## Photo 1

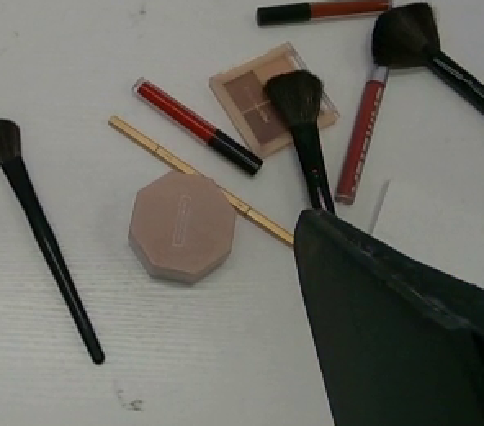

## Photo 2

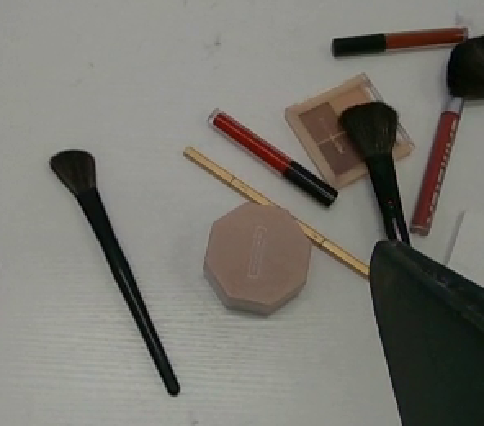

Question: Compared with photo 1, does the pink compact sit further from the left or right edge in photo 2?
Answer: left

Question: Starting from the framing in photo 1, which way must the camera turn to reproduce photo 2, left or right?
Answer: left

